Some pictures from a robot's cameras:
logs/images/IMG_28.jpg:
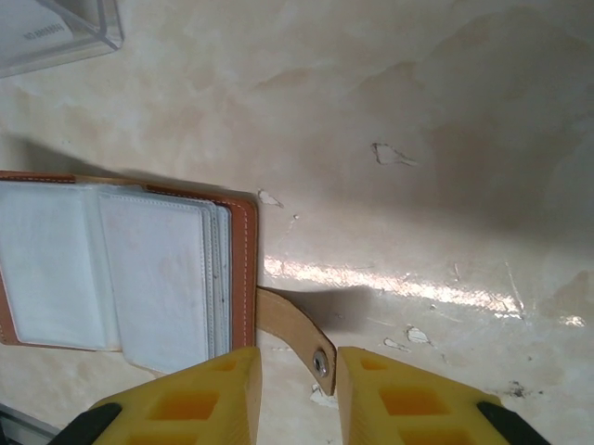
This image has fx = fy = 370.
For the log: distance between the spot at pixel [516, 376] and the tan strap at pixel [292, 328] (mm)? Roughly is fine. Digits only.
89
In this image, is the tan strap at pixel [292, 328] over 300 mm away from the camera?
No
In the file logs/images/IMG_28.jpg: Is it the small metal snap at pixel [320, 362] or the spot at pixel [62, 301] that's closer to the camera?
small metal snap at pixel [320, 362]
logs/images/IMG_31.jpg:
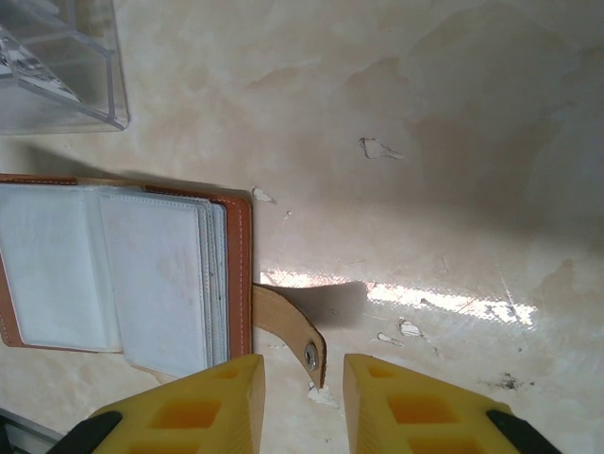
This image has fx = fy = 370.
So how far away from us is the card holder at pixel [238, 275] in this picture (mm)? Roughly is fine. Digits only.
169
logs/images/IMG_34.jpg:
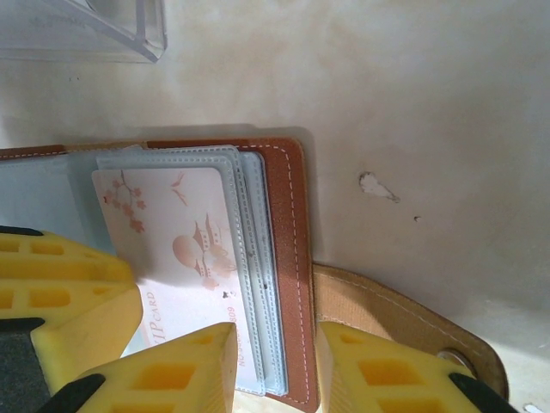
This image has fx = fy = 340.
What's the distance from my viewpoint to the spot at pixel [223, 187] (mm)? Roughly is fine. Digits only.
101
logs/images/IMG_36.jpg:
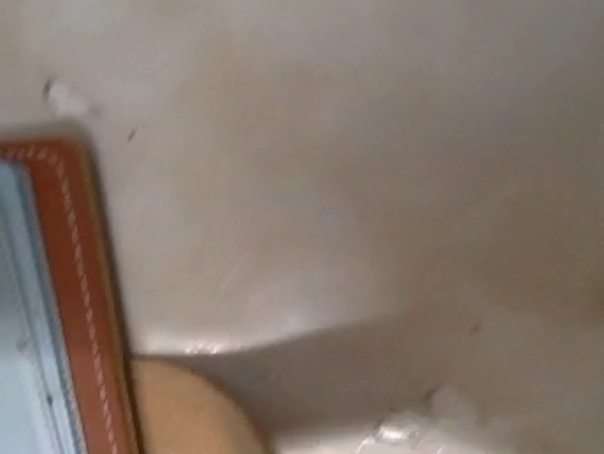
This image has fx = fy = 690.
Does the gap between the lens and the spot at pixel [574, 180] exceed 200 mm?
No
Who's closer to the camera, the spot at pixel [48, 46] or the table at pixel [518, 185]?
table at pixel [518, 185]
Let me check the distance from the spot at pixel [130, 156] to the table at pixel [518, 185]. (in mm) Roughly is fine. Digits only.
63
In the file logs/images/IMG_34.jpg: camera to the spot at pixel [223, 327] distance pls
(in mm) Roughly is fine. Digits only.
84
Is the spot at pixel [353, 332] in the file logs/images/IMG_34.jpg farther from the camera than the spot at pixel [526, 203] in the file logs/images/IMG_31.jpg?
No
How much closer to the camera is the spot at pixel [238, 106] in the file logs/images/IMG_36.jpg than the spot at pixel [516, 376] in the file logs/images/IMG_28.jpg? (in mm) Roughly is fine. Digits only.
26
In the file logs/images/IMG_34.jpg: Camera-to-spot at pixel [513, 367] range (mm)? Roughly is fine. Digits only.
93
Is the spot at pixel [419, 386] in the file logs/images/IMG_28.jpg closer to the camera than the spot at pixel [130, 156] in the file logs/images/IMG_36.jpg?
Yes
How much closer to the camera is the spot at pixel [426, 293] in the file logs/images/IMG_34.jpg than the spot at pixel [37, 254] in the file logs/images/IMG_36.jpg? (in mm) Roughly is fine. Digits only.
25
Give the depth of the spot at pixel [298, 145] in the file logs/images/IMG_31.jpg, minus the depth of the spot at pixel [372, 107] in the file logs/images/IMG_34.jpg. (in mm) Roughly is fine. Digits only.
61
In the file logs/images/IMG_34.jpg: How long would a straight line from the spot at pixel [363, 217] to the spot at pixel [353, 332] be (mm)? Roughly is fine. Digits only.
32
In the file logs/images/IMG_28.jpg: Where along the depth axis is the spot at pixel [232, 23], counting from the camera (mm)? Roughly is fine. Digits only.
137
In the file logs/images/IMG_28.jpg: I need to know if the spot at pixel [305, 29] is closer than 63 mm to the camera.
No
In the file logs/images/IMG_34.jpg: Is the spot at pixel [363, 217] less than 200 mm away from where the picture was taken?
Yes
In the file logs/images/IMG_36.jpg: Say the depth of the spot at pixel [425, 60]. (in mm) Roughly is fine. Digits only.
98
